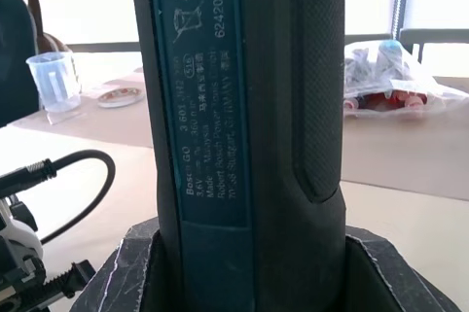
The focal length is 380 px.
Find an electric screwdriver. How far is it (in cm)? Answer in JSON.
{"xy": [241, 33], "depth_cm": 5.8}
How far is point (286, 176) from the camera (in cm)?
6.3
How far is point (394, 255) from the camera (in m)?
0.072
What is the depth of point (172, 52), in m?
0.061
